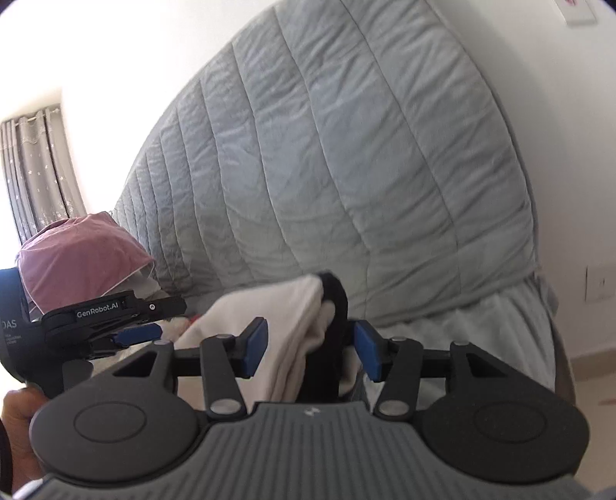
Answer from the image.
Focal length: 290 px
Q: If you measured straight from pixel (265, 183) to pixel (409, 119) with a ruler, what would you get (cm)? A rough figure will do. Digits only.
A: 29
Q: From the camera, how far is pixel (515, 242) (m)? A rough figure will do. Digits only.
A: 0.29
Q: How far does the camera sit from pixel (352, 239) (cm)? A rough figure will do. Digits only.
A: 44
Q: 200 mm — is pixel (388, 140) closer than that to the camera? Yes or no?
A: No.
